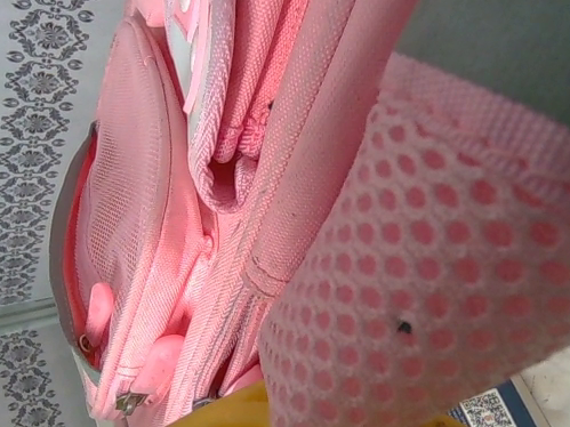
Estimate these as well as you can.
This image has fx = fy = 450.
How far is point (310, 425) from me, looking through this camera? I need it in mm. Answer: 56mm
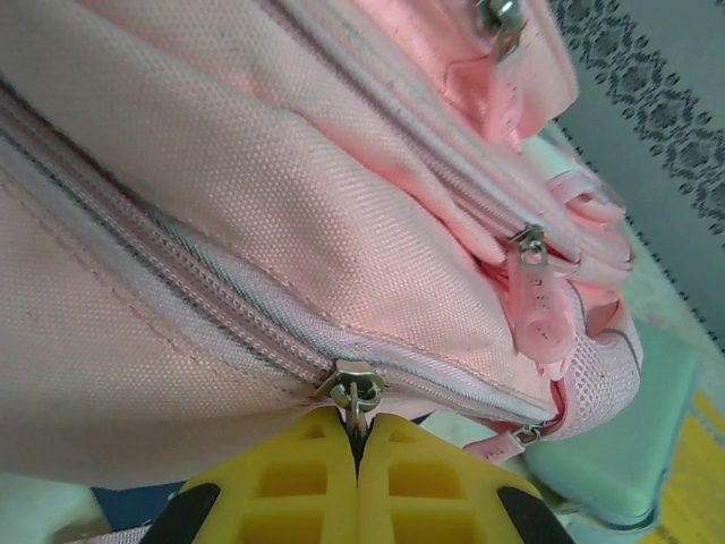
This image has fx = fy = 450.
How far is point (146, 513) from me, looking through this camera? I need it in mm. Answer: 180mm
